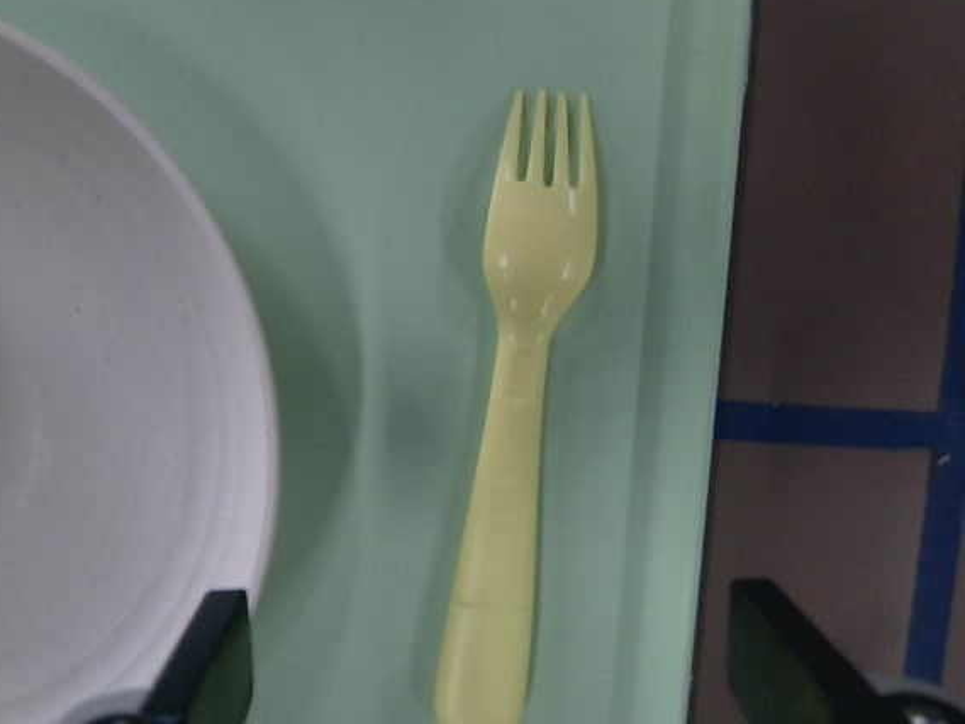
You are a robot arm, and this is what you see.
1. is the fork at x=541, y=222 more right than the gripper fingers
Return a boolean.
True
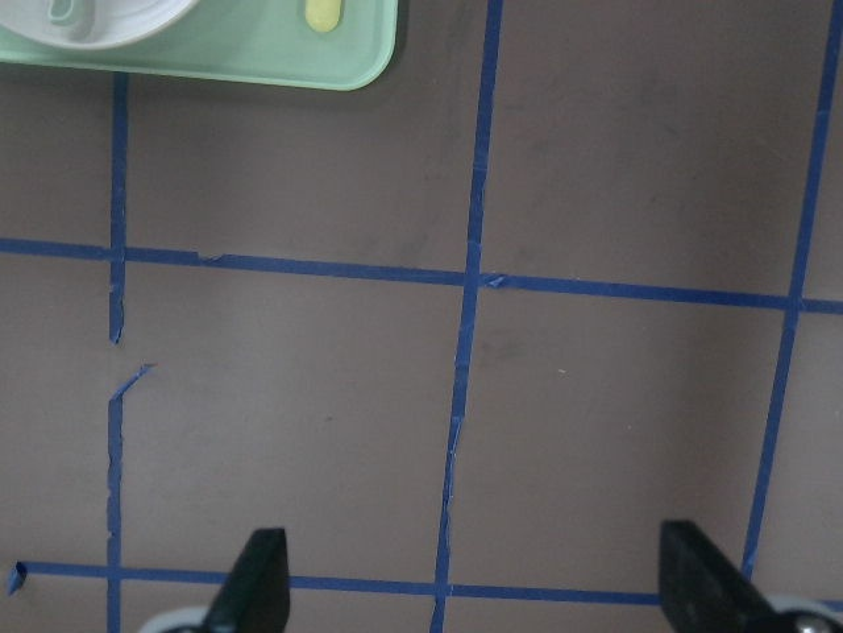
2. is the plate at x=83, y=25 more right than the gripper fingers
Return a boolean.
False
